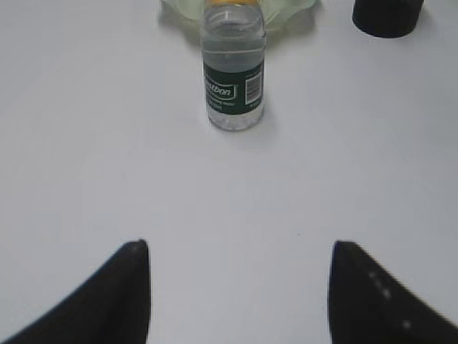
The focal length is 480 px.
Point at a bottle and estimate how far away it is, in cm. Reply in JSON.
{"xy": [232, 19], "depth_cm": 39.5}
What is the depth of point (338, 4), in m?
0.63
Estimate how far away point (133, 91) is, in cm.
52.0
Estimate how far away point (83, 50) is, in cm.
57.0
